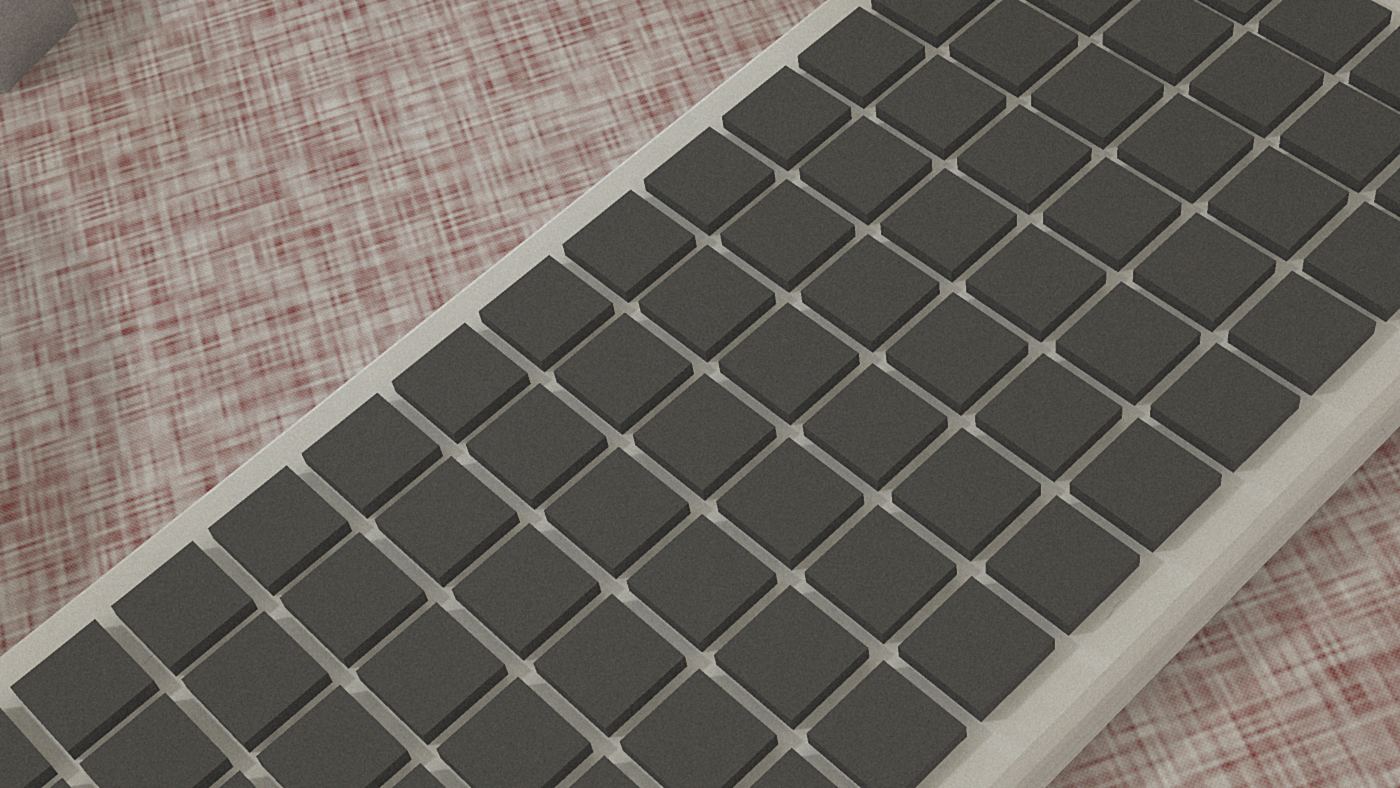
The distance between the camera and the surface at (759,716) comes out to 319 mm.
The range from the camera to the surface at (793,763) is 311 mm.
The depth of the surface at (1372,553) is 339 mm.
